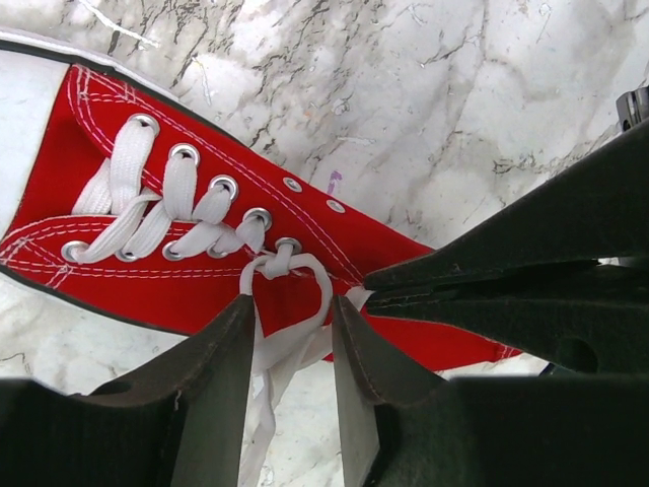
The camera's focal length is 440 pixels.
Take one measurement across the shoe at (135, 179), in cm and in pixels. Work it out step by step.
Physical size ≈ 8.2 cm
Edge pixels: (66, 300), (180, 104)
Apparent size = sqrt((180 - 66)^2 + (300 - 104)^2) = 227 px
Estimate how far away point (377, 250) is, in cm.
16.9
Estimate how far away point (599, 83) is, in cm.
25.7
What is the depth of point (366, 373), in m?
0.082
